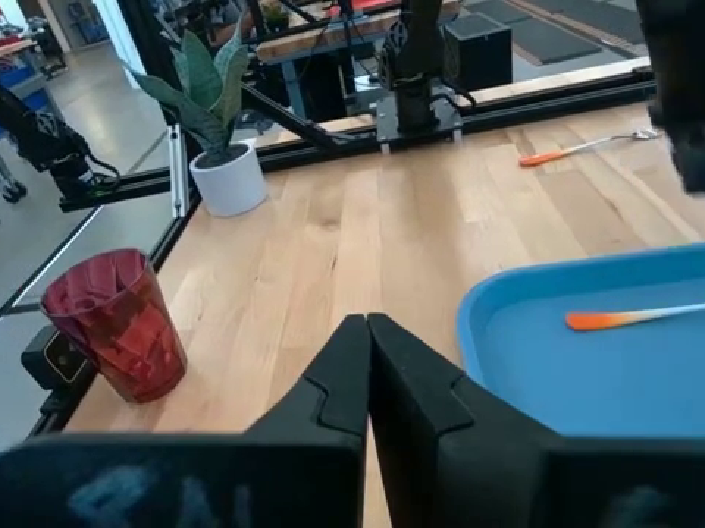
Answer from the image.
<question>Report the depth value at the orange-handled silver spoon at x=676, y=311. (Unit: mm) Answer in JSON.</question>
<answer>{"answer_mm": 374}</answer>
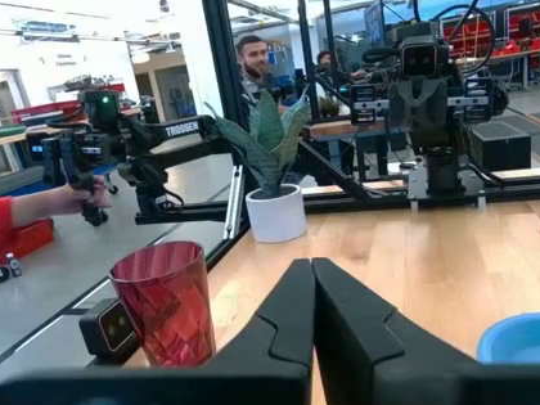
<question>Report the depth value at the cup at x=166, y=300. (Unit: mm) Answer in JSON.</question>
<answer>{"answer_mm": 366}</answer>
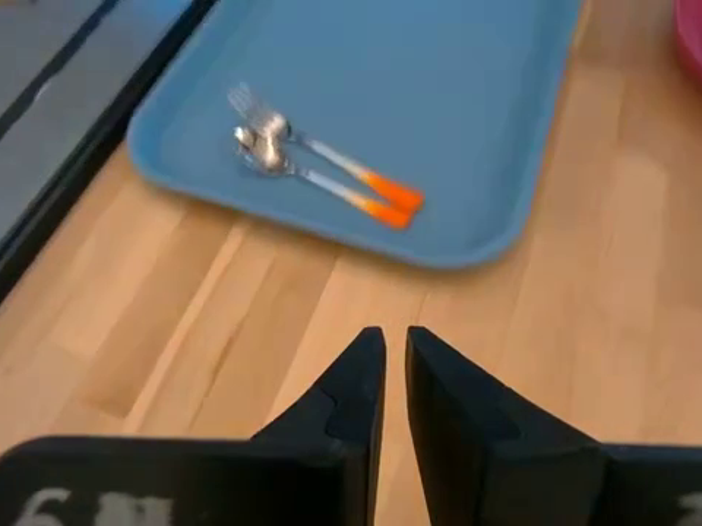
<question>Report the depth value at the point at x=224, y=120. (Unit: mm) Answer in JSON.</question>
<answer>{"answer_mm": 447}</answer>
